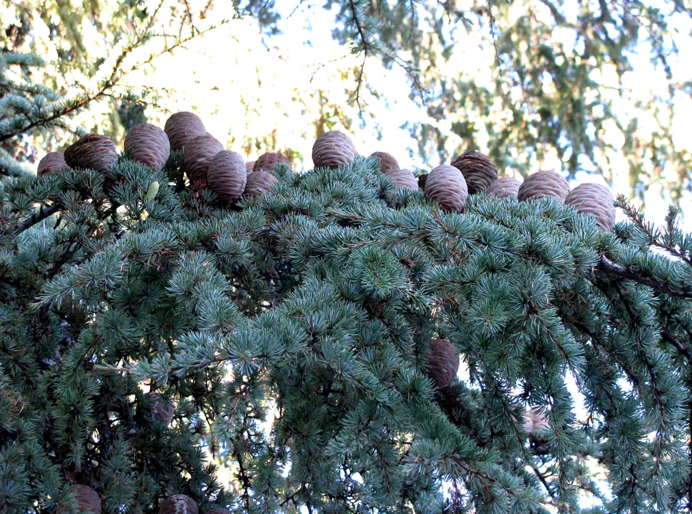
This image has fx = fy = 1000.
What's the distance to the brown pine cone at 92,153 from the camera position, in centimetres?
The brown pine cone at 92,153 sits about 139.4 centimetres away.
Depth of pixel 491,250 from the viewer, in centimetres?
114.7 centimetres from the camera.
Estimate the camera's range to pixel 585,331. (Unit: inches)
Close to 48.0 inches.
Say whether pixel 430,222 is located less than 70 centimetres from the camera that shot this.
No
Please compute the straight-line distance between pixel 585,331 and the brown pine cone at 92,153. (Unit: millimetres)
That's roughly 711 millimetres.
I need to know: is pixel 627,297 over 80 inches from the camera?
No
